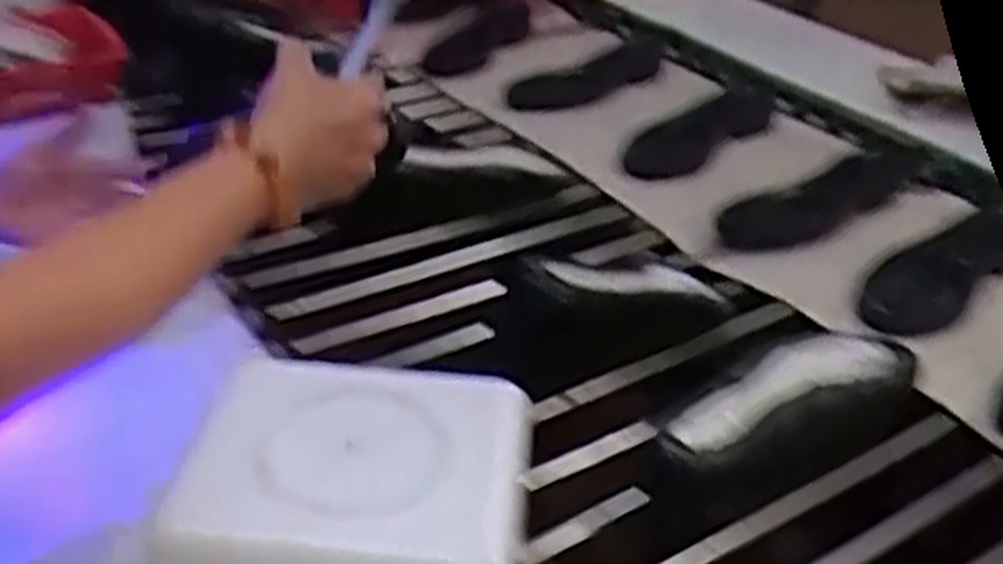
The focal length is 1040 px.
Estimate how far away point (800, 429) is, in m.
0.72
